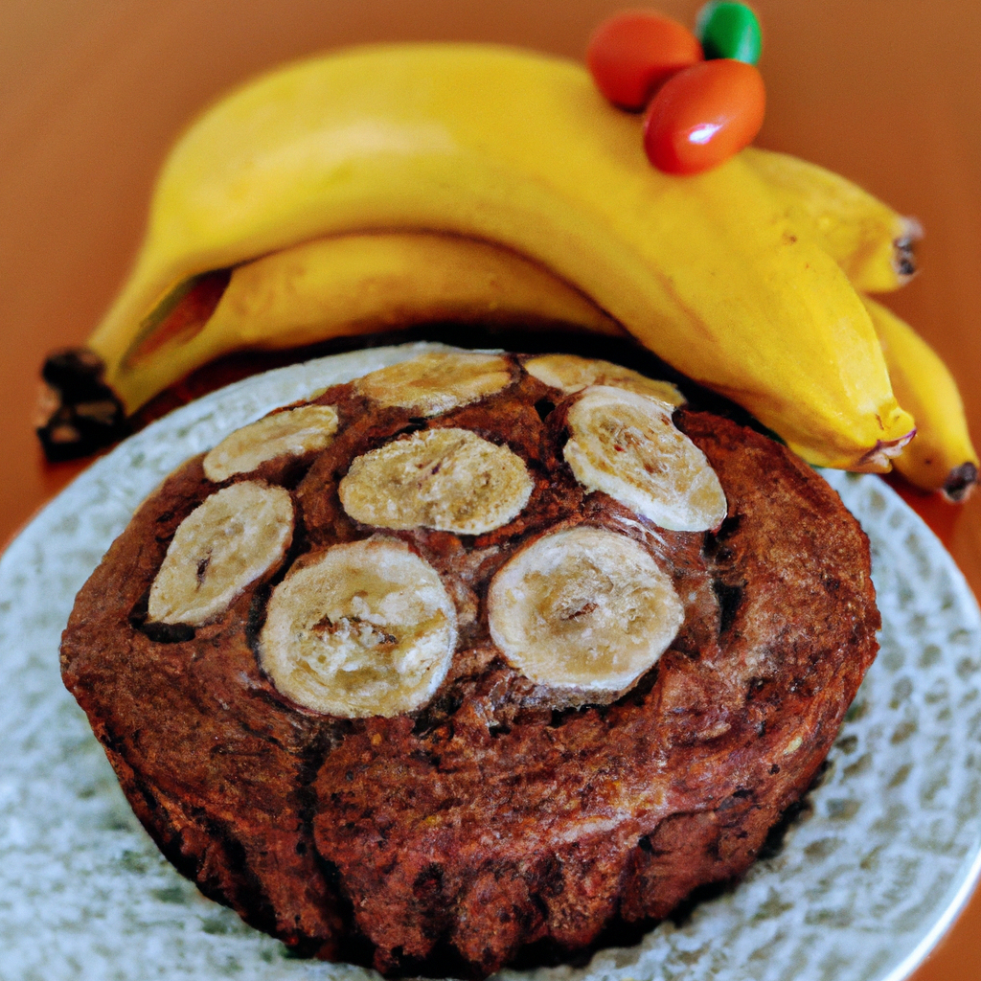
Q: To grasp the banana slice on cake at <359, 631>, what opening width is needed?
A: Looks like 3.1 cm.
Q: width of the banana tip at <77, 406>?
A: I'd say 2.2 cm.
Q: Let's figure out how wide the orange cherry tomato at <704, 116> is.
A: roughly 1.9 cm
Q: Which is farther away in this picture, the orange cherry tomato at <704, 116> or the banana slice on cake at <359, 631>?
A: The farther one is the orange cherry tomato.
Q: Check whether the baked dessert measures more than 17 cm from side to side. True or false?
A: false
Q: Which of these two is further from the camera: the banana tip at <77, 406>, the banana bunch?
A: My answer is the banana tip.
